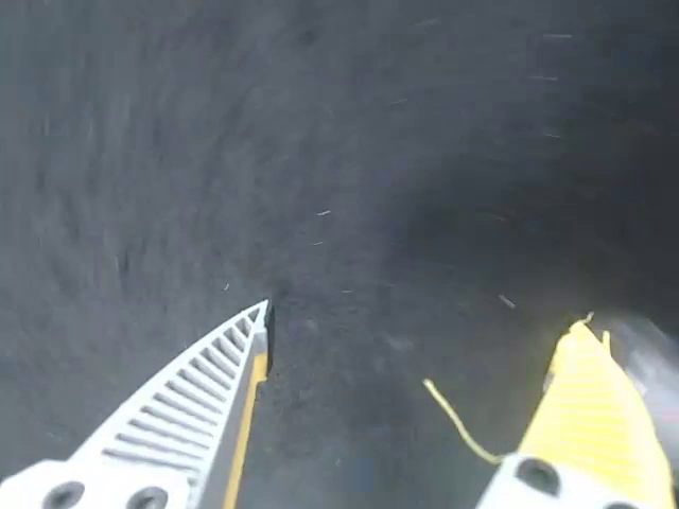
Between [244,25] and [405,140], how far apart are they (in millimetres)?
69

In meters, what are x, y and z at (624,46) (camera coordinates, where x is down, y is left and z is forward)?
(-0.064, -0.094, 0.152)

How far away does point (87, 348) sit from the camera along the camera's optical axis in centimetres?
20.7

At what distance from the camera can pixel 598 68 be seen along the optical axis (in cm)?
15.4

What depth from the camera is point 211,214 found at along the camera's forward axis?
0.186 metres

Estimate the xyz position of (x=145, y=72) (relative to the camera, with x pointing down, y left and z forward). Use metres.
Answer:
(-0.065, 0.067, 0.179)

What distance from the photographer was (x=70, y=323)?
0.676 ft

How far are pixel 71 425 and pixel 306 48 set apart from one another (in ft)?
0.624

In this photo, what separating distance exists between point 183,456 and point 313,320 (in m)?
0.106

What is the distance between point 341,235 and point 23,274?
136mm

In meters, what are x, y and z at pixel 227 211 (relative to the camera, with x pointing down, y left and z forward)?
(-0.014, 0.038, 0.184)

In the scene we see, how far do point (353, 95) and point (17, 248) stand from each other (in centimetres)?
15.3

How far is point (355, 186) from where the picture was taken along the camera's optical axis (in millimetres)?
174

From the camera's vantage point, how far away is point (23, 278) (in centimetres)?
20.5

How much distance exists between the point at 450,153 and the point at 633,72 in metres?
0.061

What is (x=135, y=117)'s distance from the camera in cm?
18.3

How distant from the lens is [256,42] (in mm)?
170

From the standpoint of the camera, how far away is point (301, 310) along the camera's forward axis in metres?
0.187
